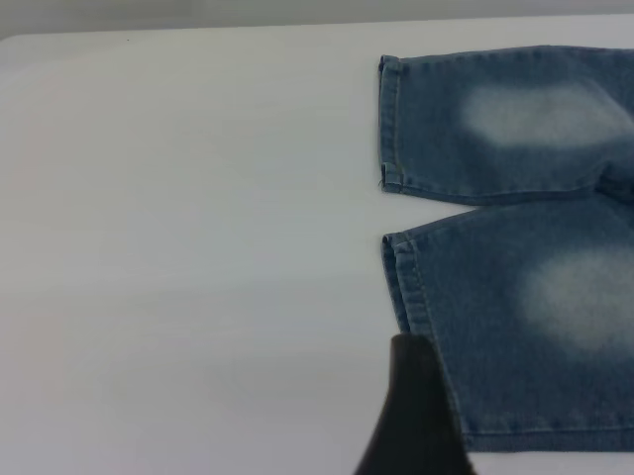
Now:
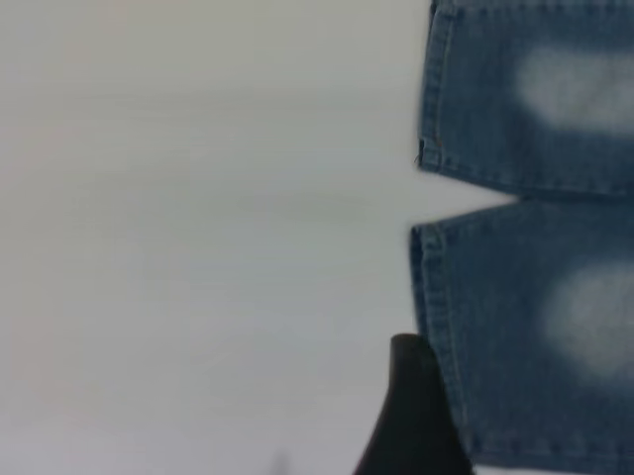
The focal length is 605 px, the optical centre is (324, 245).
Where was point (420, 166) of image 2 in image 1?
[384, 188]
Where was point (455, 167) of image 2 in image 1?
[416, 186]
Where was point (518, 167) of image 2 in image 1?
[475, 181]
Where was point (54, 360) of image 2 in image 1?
[26, 390]
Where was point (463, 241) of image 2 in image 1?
[433, 246]
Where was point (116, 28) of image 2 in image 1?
[93, 103]
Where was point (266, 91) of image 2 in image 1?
[235, 140]
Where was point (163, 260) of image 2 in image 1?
[139, 288]
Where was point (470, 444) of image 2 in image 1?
[465, 429]
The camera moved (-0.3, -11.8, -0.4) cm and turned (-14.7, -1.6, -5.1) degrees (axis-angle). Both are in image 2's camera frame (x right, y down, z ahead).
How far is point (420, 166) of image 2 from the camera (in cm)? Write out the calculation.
Match in image 1: (384, 188)
Lens distortion: small
Corrected for the turn = (384, 188) rotated by (14.7, 1.6, 5.1) degrees = (418, 30)
Disparity in y = 30 - 166 = -136 px
Pixels from centre = 30 - 245 = -215 px
Depth = (focal length * move down - pixels from centre * move ahead) / disparity = (605 * (-11.8) - (-215) * (-0.4)) / (-136) = (-7139 - 86) / (-136) = -7225 / (-136) = 53.1 cm
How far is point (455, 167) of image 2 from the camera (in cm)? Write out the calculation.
Match in image 1: (416, 186)
Lens distortion: small
Corrected for the turn = (416, 186) rotated by (14.7, 1.6, 5.1) degrees = (452, 31)
Disparity in y = 31 - 167 = -136 px
Pixels from centre = 31 - 245 = -214 px
Depth = (focal length * move down - pixels from centre * move ahead) / disparity = (605 * (-11.8) - (-214) * (-0.4)) / (-136) = (-7139 - 85.6) / (-136) = -7224.6 / (-136) = 53.1 cm
